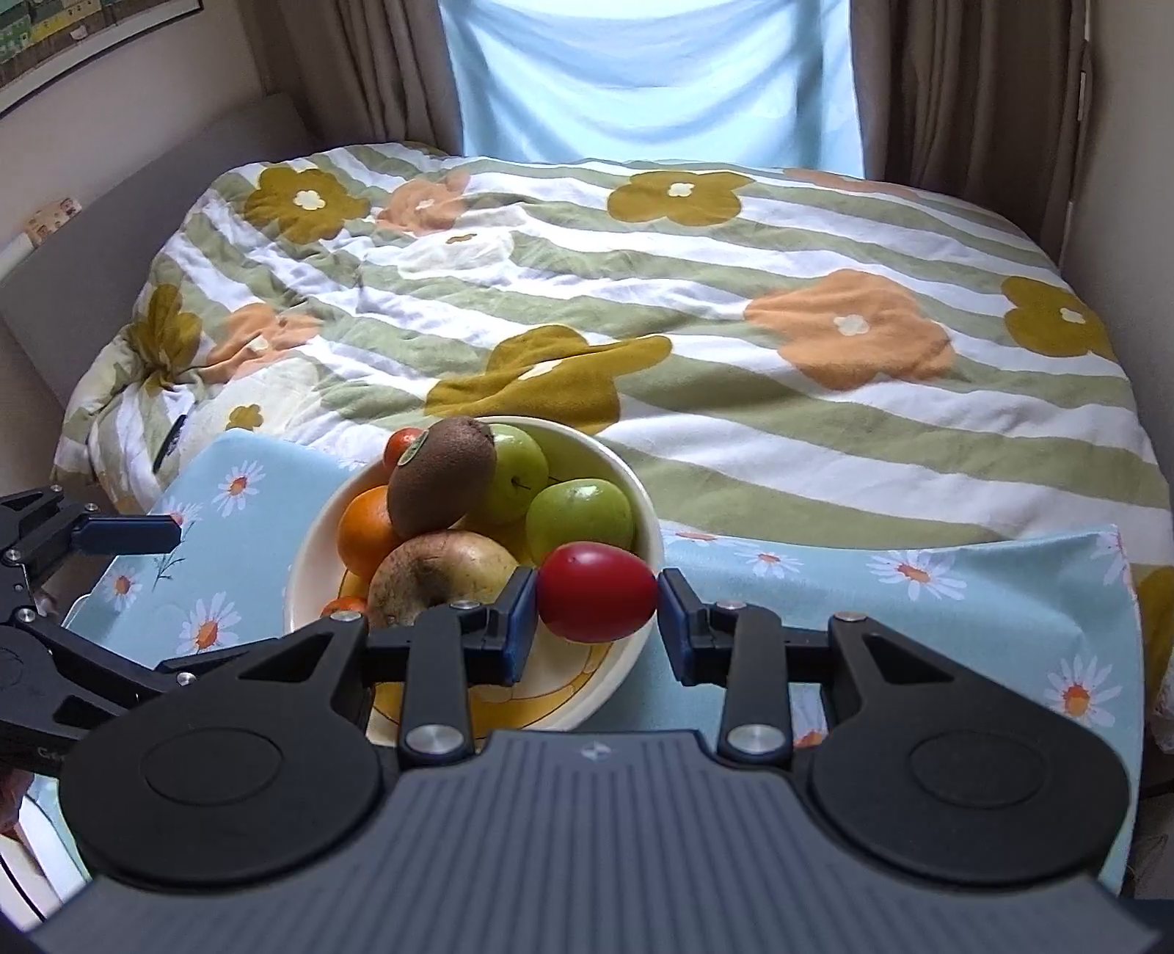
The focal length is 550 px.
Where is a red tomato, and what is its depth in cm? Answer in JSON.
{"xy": [596, 594], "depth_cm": 12.8}
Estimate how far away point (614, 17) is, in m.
1.061
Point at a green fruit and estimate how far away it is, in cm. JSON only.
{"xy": [588, 508], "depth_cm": 24.6}
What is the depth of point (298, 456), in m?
0.377
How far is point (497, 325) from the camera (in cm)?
77.6
